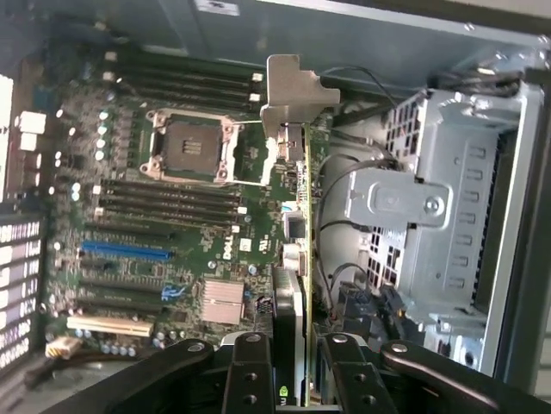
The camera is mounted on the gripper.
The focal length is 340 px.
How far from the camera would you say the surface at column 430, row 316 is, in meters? About 0.254 m.
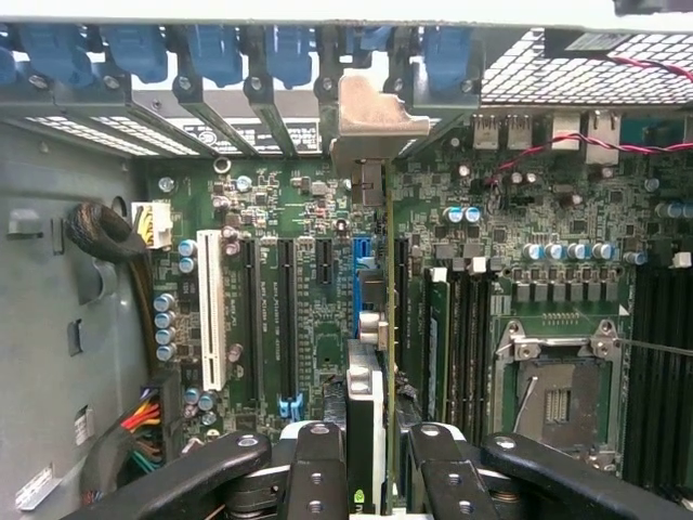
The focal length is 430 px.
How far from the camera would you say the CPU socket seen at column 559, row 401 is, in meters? About 0.249 m.
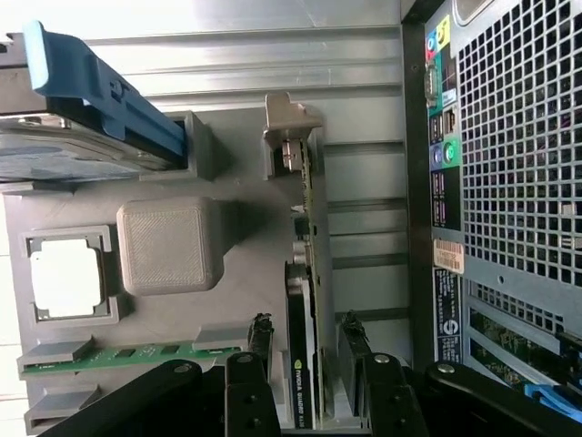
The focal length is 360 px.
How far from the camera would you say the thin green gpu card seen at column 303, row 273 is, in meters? About 0.176 m.
